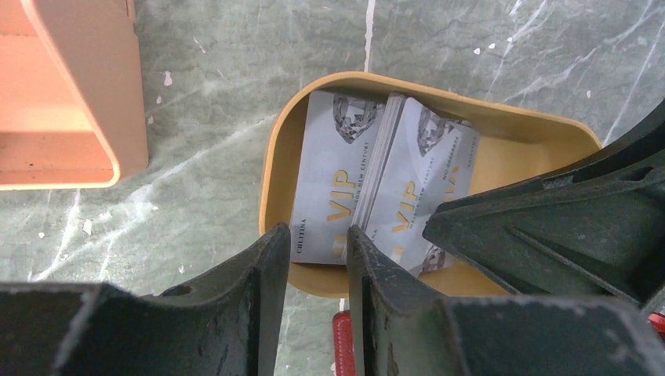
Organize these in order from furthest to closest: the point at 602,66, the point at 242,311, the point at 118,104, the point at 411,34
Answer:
1. the point at 602,66
2. the point at 411,34
3. the point at 118,104
4. the point at 242,311

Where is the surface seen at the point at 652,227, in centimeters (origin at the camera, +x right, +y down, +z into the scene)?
(11.5, 1.3, 12.0)

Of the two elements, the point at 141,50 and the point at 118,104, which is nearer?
the point at 118,104

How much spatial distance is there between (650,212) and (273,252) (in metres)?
0.133

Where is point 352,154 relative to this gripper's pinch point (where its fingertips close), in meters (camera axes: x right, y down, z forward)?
(0.016, -0.034, 0.013)

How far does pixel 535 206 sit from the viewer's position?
5.38 inches

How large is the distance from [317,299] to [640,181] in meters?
0.160

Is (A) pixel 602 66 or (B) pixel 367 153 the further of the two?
(A) pixel 602 66

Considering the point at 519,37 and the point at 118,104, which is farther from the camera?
the point at 519,37

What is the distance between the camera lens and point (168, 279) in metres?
0.180

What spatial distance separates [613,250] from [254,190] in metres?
0.161

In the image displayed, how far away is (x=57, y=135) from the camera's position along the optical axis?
0.503ft

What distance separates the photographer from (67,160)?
15.6 centimetres

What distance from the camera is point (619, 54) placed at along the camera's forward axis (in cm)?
22.9

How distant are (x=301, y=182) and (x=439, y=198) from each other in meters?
0.071

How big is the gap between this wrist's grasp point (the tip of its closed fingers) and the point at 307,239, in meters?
0.023

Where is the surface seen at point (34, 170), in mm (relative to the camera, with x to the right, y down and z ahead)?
(-136, -9, 153)

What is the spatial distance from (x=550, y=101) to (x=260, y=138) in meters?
0.190

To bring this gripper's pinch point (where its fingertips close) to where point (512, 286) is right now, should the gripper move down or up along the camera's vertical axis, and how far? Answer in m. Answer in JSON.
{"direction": "down", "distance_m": 0.024}

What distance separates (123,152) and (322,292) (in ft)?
0.335

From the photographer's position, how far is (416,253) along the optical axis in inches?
6.95

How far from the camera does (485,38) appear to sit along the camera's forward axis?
201 millimetres

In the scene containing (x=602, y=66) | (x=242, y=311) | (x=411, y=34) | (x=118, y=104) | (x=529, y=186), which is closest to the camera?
(x=242, y=311)

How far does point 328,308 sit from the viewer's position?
206 mm

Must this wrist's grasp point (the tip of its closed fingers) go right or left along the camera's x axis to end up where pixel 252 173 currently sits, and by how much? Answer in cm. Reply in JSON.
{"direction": "left", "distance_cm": 3.6}

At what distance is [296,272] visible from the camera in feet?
0.535

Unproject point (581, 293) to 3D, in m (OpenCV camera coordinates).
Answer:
(0.101, 0.042, 0.135)
